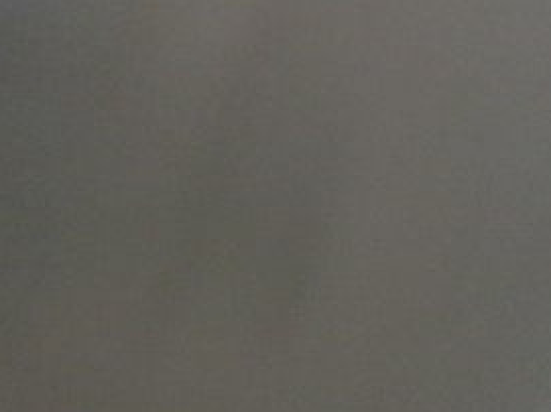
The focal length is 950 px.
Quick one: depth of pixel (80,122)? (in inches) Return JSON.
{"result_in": 13.4}
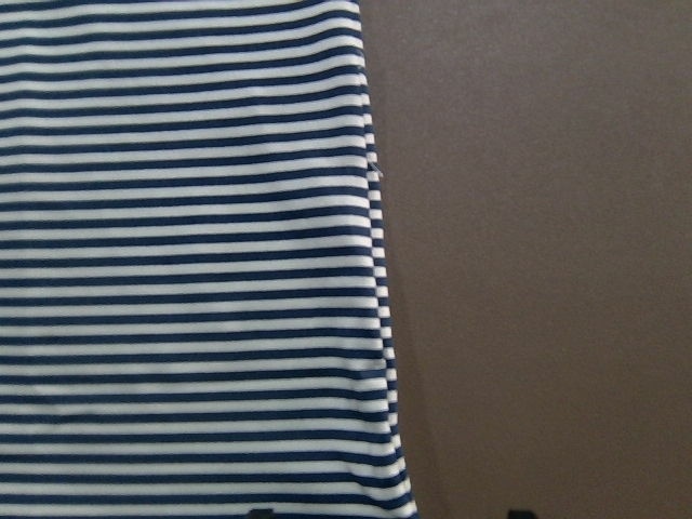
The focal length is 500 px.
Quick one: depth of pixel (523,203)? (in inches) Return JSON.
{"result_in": 6.6}
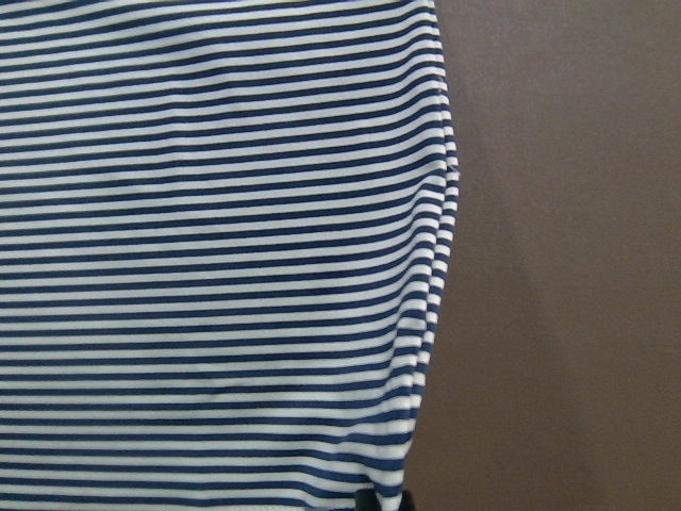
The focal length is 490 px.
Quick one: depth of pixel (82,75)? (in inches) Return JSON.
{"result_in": 8.9}
